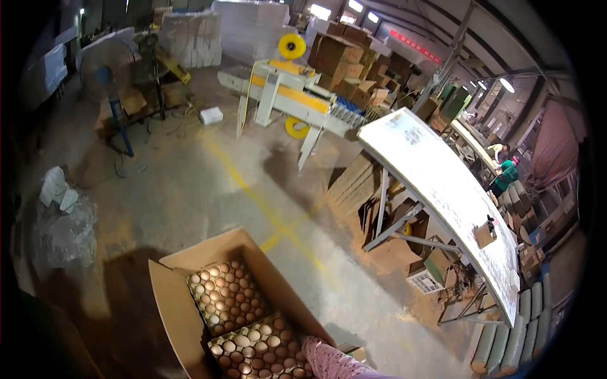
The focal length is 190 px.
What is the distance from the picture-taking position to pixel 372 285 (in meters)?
1.339

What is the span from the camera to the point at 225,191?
1.552 meters

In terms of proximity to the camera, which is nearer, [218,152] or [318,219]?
[318,219]

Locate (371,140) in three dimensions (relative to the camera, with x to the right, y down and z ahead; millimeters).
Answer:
(466, -280, 1095)

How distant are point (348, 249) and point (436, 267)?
0.817 meters

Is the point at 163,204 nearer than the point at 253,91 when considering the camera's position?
Yes

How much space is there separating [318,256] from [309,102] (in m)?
1.163

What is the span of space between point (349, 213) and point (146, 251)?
1657mm

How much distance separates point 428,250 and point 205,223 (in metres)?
2.035

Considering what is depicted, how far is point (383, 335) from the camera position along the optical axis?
1.069m

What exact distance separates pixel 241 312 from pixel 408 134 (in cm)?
170.1

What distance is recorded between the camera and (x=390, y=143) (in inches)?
46.30

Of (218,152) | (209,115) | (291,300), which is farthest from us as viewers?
(209,115)

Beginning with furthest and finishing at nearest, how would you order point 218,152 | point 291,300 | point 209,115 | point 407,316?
point 209,115, point 218,152, point 407,316, point 291,300

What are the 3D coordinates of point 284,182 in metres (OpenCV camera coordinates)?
(-0.090, -0.037, 1.676)

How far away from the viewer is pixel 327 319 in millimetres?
1125

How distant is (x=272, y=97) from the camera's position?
1.398 metres

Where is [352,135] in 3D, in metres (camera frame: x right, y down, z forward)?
(0.444, -0.396, 1.426)

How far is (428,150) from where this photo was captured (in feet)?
4.490

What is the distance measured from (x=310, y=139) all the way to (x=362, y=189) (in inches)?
22.53

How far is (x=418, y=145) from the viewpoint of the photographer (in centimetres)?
136.2

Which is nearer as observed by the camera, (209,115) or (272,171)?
(272,171)

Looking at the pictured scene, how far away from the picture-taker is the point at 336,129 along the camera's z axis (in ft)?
4.782
